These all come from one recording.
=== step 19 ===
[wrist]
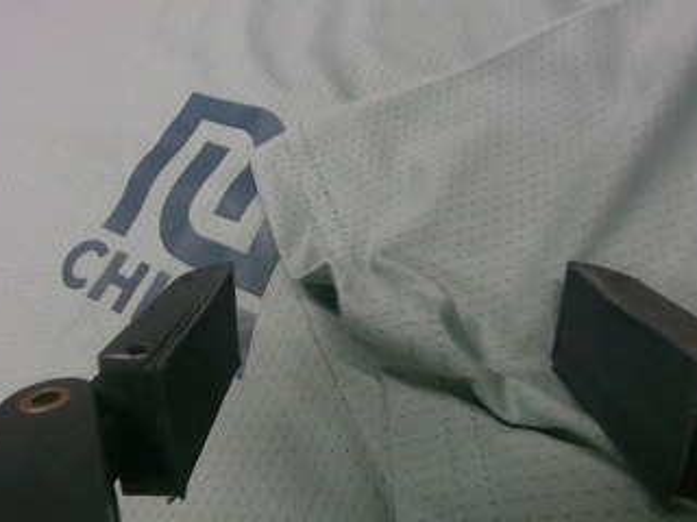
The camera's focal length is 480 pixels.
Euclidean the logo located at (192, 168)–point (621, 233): 123 mm
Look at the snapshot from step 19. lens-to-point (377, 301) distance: 96 mm
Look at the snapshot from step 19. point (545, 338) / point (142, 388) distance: 72 mm
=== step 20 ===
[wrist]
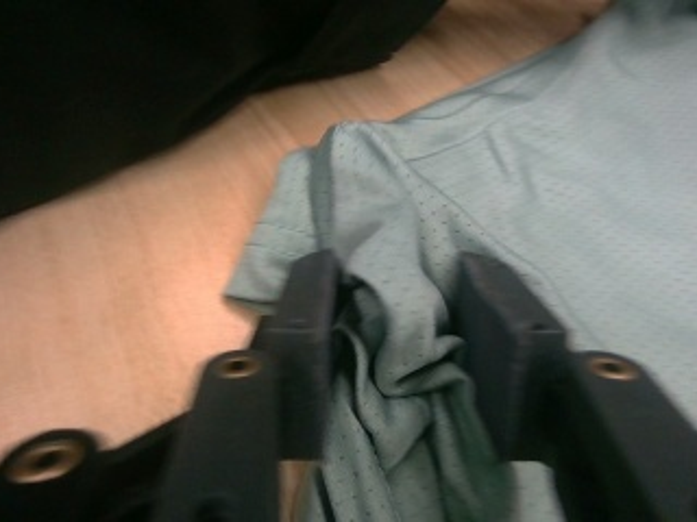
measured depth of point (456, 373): 87 mm
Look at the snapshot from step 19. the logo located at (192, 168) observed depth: 153 mm
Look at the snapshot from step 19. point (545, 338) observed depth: 92 mm
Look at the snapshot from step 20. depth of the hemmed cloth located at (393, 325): 86 mm
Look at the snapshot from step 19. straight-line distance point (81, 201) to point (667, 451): 172 mm
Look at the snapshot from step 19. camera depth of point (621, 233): 93 mm
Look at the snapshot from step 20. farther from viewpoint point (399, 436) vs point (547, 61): point (547, 61)
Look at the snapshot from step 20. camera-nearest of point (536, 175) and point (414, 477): point (414, 477)
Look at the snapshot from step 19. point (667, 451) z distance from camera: 66 mm
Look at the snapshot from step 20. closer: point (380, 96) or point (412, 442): point (412, 442)
